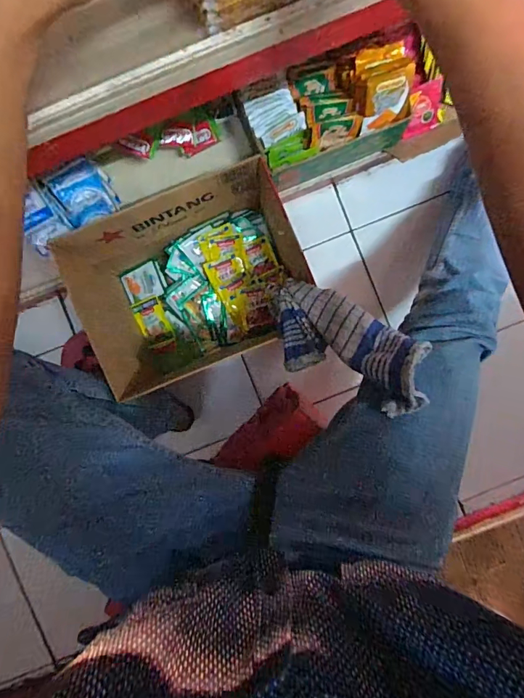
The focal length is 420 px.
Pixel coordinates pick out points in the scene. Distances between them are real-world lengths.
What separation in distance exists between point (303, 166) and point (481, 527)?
0.736 metres

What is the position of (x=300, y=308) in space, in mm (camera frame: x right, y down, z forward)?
(52, -54, 557)

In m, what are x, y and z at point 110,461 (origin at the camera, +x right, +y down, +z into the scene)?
(-0.160, 0.120, 0.445)

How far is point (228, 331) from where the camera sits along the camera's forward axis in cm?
78.9

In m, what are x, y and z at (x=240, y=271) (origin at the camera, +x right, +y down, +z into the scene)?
(-0.040, -0.143, 0.778)

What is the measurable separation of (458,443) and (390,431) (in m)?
0.090

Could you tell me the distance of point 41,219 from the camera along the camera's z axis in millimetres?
698

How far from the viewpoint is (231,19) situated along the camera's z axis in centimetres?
34.6

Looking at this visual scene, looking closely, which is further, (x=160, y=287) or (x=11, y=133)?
(x=160, y=287)

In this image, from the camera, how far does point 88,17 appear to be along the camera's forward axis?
0.343 m

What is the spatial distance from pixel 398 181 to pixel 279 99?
29.7cm

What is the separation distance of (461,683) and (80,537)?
338mm

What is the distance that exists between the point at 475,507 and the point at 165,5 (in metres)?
0.926

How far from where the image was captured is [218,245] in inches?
30.22

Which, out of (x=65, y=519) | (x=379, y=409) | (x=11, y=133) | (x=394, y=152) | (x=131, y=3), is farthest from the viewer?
(x=394, y=152)

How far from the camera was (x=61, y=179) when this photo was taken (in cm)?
68.5

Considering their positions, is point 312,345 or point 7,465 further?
point 312,345

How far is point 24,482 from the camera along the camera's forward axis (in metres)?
0.389

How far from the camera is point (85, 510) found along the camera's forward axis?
0.419 m

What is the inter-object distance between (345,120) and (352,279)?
1.015ft

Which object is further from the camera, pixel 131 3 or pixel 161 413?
pixel 161 413

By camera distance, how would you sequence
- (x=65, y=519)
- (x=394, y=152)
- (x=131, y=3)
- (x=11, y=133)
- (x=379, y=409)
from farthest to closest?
(x=394, y=152), (x=379, y=409), (x=65, y=519), (x=131, y=3), (x=11, y=133)

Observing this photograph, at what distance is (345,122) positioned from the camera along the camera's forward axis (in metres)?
0.649
